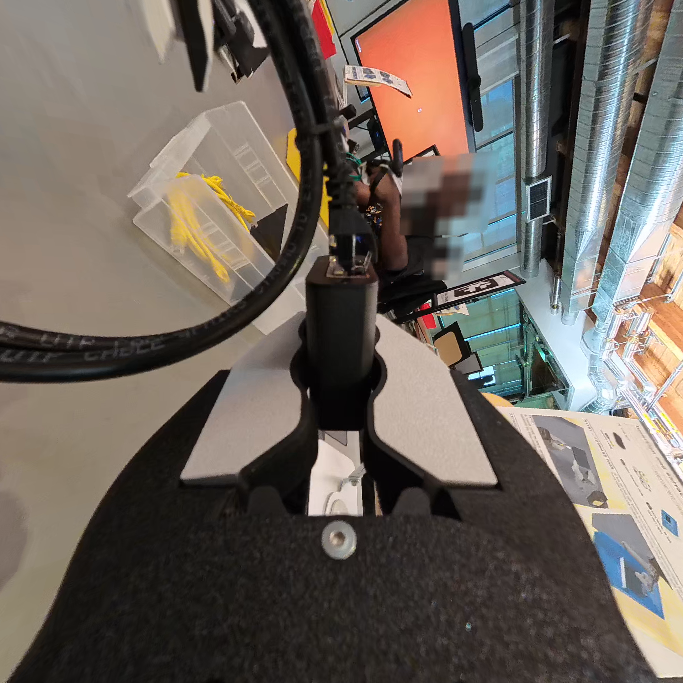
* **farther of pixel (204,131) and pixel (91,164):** pixel (204,131)
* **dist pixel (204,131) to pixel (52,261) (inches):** 10.5
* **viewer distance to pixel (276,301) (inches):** 14.7
